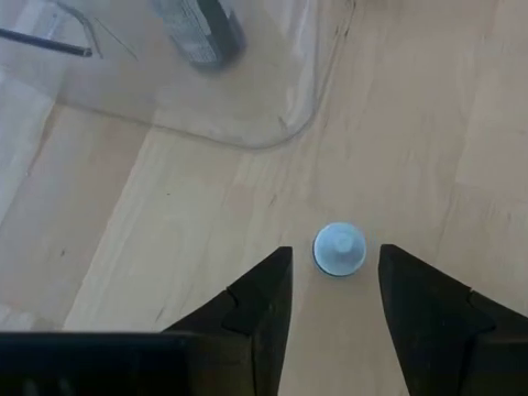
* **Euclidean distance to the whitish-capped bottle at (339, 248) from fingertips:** 3.2 centimetres
